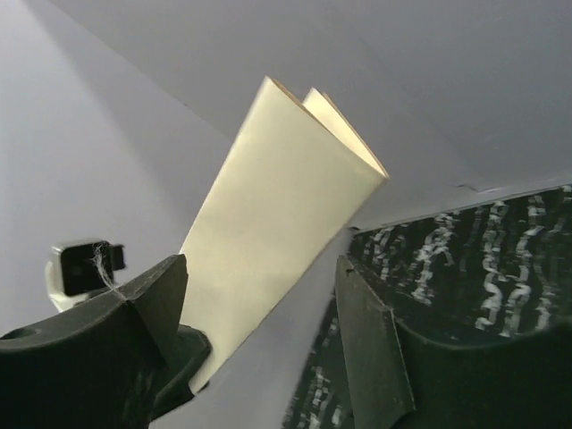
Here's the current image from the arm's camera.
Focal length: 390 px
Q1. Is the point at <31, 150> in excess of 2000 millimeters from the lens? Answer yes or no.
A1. No.

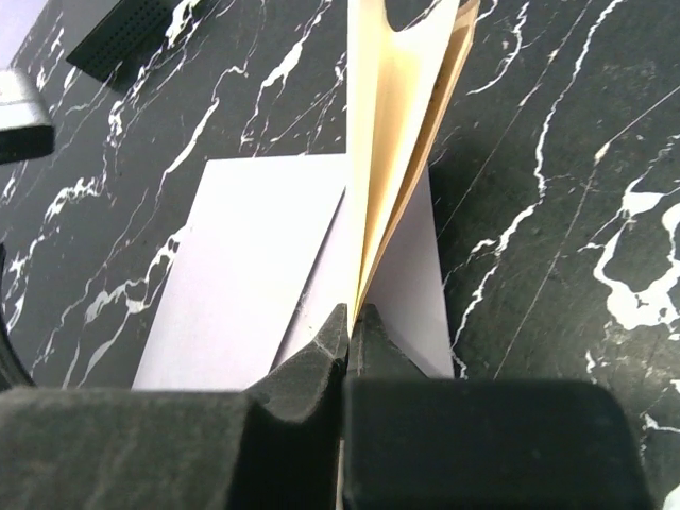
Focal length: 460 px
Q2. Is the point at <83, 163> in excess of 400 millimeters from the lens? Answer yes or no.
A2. No.

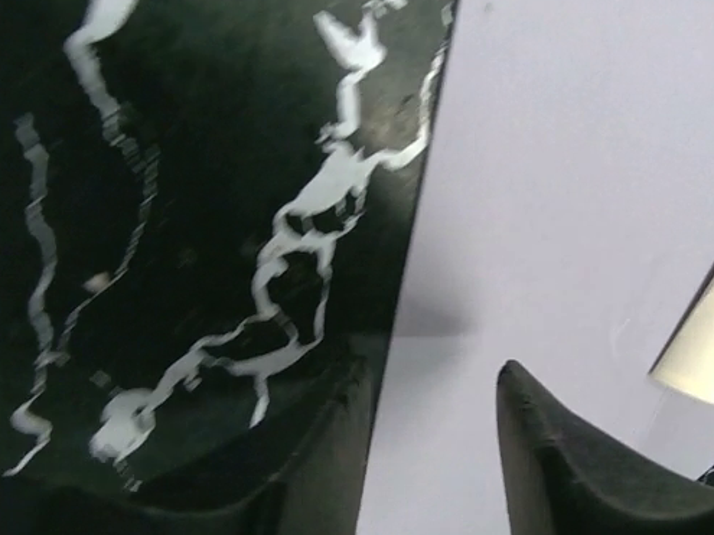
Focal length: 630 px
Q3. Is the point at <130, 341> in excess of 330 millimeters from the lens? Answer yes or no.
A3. No.

